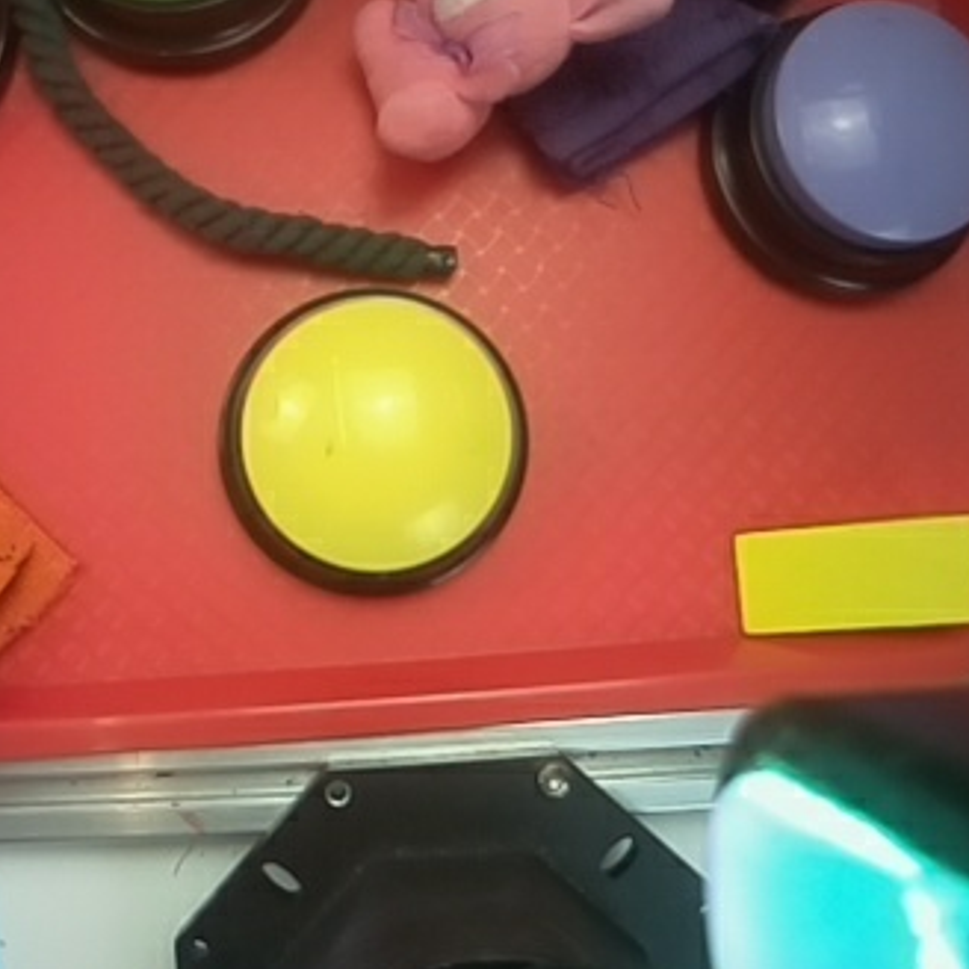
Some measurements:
<question>With x increasing toward the image's left edge, which of the yellow button seen at (373, 438) or the yellow card seen at (864, 577) has the smaller x?
[A] the yellow card [B] the yellow button</question>
<answer>[A] the yellow card</answer>
<question>If the yellow card seen at (864, 577) and the yellow button seen at (373, 438) traded places, would the yellow button seen at (373, 438) end up to the right or left of the yellow card seen at (864, 577)?
[A] left [B] right</question>
<answer>[B] right</answer>
